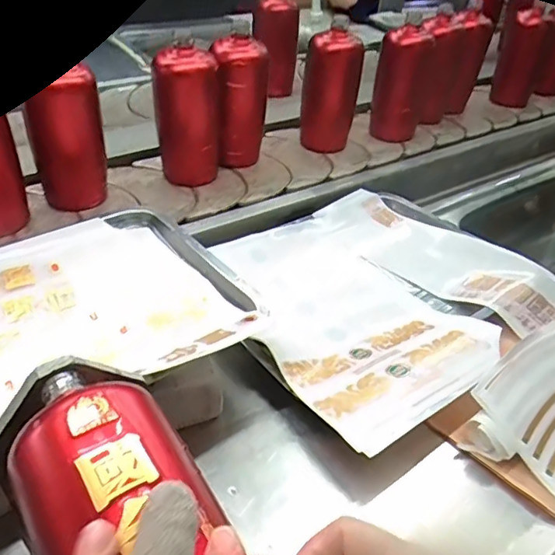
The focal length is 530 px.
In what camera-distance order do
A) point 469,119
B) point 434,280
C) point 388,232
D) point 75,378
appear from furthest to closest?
point 469,119 > point 388,232 > point 434,280 > point 75,378

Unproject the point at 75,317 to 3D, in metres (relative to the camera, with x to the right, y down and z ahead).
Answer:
(-0.178, 0.035, 0.464)

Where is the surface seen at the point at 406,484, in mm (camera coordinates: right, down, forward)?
(98, 159, 403)

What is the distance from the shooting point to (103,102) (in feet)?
3.278

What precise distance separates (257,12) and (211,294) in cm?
73.8

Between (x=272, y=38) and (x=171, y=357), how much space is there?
2.594ft

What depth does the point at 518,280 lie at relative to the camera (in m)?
0.571

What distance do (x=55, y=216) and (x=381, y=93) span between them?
553 mm

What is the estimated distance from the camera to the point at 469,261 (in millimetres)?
627

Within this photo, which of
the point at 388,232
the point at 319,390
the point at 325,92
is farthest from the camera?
the point at 325,92

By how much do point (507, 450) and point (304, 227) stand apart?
1.180ft

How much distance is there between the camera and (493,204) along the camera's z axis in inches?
36.19

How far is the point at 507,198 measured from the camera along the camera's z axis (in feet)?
2.940

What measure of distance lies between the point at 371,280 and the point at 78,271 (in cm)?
32.0

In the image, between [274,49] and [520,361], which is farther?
[274,49]

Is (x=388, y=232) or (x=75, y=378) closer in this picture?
(x=75, y=378)

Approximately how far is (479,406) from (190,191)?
45.6 centimetres

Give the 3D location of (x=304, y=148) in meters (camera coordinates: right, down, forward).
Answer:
(0.044, -0.213, 0.868)

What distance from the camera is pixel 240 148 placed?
30.21 inches

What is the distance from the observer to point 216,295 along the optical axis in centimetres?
48.3

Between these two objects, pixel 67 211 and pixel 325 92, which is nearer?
pixel 67 211

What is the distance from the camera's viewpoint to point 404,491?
1.307 ft

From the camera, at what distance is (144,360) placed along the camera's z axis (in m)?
0.421
